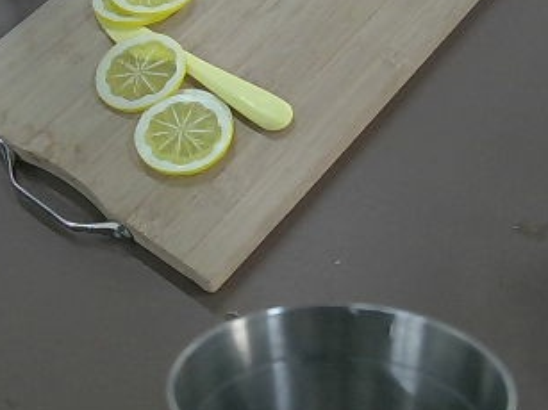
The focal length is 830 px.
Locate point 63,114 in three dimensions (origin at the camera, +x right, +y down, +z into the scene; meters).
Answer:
(-0.130, -0.056, 0.512)

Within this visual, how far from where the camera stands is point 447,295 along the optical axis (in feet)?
1.440

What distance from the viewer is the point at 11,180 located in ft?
1.646

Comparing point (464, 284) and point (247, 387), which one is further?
point (464, 284)

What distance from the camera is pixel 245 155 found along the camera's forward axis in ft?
1.578

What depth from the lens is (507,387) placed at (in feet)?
0.565

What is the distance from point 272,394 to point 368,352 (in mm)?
25

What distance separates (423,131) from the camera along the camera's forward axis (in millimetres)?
500

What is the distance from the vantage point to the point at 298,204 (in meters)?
0.480

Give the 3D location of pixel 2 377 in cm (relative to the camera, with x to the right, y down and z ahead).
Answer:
(-14.4, 9.1, 43.9)

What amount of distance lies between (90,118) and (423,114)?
0.669ft

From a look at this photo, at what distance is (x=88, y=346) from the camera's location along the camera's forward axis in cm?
44.3

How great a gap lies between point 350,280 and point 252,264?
5.5 cm

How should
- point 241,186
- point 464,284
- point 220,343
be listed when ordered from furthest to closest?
point 241,186 > point 464,284 > point 220,343

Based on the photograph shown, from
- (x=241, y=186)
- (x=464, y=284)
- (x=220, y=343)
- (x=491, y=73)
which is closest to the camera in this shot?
(x=220, y=343)

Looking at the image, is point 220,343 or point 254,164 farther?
point 254,164

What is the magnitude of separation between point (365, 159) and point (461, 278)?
0.095 m

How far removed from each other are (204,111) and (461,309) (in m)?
0.186

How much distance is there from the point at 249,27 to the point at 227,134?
0.309 feet

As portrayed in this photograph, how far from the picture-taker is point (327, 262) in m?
0.456

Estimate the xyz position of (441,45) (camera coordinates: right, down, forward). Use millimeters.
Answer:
(108, -103, 536)

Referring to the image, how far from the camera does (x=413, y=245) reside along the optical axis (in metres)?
0.457
